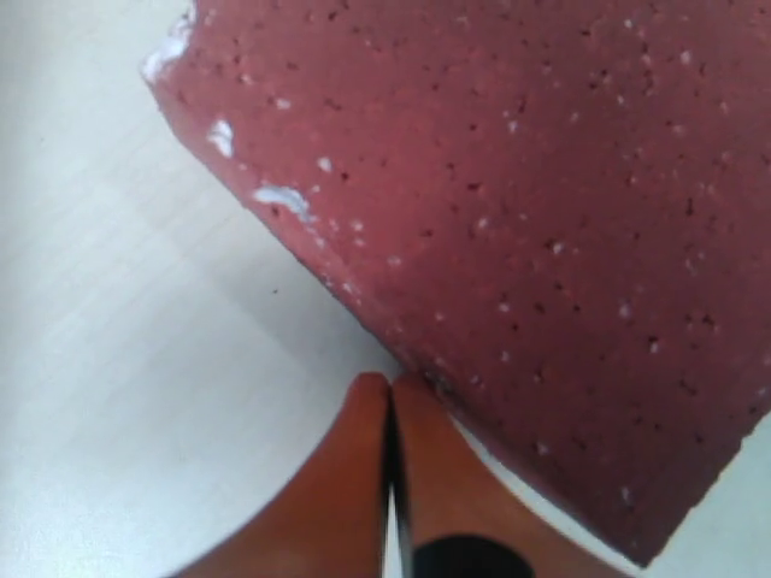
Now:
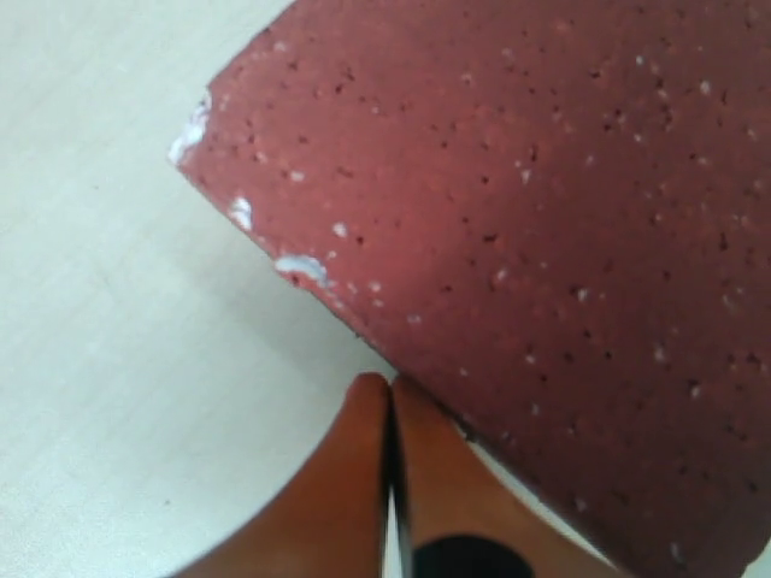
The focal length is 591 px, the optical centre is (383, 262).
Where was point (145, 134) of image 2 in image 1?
out of view
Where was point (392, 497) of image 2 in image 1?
on the gripper
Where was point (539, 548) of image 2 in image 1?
on the gripper
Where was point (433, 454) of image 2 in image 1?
on the gripper
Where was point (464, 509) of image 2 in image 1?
on the gripper
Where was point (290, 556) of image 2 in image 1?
on the gripper
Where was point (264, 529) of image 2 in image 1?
on the gripper
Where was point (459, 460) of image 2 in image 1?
on the gripper
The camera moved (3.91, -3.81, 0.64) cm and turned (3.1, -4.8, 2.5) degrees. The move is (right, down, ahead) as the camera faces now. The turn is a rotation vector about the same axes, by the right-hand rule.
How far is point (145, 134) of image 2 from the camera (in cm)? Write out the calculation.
Match in image 1: out of view, so can't triangulate
Depth ≈ 14.3 cm
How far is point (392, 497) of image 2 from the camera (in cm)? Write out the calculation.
Match in image 1: it moves with the camera, so can't triangulate
Depth ≈ 10.4 cm
